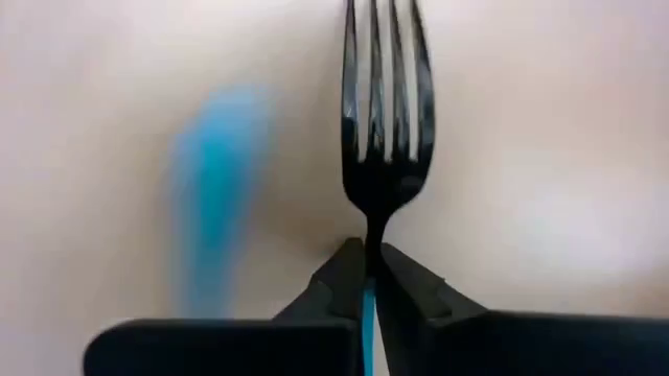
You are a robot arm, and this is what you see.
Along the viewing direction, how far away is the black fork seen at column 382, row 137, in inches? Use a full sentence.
From the viewpoint of this photo, the black fork seen at column 382, row 137 is 4 in away.
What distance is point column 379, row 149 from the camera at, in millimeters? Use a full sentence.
From where the picture was taken, point column 379, row 149 is about 91 mm away.
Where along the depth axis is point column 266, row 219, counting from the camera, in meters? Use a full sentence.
The z-distance from the camera to point column 266, row 219 is 0.10 m.
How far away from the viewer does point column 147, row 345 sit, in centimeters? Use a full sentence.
From where the picture was taken, point column 147, row 345 is about 4 cm away.
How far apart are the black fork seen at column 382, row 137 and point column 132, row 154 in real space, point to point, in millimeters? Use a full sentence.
A string stretched from the black fork seen at column 382, row 137 to point column 132, row 154 would measure 66 mm.
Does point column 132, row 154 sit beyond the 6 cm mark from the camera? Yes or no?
yes
